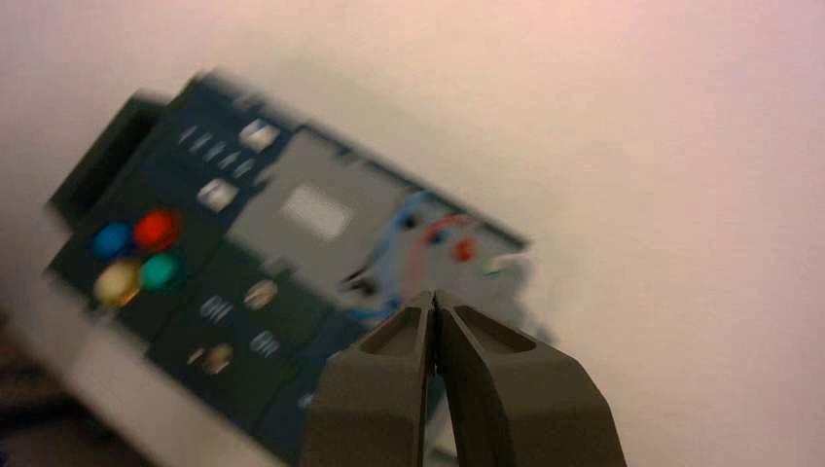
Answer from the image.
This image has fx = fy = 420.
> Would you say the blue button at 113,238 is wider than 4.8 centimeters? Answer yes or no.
no
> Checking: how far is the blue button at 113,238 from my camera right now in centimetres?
31.0 centimeters
